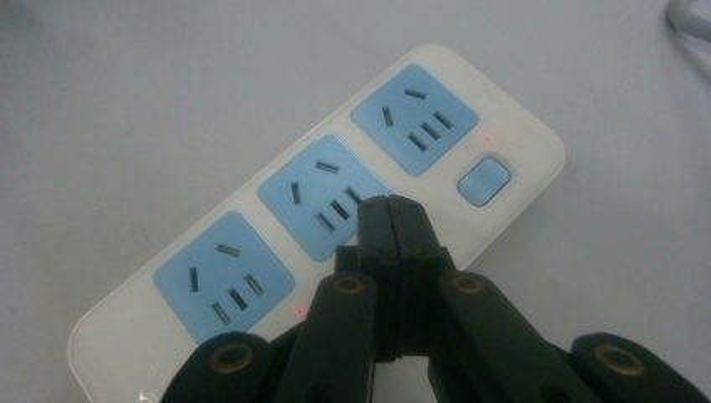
Edge to edge, the blue button spans 1 centimetre.
The distance between the lens and the blue button is 12 centimetres.
Measured from the camera, the strip is 12 centimetres away.
